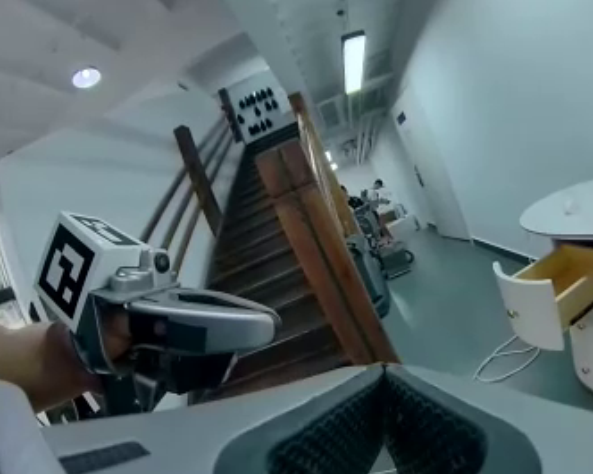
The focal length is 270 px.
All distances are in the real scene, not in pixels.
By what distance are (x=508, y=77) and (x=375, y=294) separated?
72.87 inches

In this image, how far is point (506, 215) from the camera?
1.607 meters

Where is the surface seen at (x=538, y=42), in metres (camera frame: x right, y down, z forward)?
(0.947, -0.867, 0.677)

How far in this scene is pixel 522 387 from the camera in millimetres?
782

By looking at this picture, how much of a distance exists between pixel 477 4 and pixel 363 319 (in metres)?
1.666

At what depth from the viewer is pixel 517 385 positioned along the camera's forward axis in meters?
0.810

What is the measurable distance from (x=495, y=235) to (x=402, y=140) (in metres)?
2.006

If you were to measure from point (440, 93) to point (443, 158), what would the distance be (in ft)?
2.429

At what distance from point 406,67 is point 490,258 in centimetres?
209.9

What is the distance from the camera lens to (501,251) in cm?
192.2

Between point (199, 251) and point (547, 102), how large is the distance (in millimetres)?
2957

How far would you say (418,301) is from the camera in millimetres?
2118

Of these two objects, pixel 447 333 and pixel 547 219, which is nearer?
pixel 547 219

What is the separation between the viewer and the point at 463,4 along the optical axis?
3.383ft

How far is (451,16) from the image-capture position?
3.944ft

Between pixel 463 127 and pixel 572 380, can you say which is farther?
pixel 463 127

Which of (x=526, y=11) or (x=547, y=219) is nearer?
(x=547, y=219)

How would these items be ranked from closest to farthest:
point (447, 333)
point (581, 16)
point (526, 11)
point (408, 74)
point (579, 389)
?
point (581, 16) < point (579, 389) < point (526, 11) < point (447, 333) < point (408, 74)

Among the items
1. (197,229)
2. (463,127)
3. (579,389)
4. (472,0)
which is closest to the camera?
(579,389)

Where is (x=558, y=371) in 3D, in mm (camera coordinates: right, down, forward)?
(1048, 600, 708)

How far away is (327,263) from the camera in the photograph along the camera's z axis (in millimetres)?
941

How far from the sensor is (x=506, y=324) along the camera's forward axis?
3.907ft

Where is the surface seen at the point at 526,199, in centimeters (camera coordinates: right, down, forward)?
(142.2, -24.9, 127.9)
